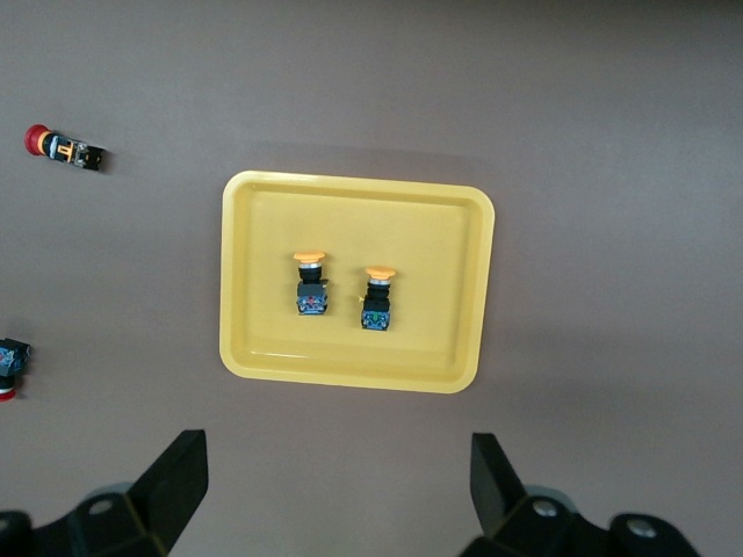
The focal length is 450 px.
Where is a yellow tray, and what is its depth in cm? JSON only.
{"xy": [430, 231], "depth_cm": 58.1}
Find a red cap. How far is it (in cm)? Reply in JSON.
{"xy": [35, 132], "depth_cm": 54.9}
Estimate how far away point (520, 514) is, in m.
0.10
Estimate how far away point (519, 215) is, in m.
0.57
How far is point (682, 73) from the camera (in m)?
0.54
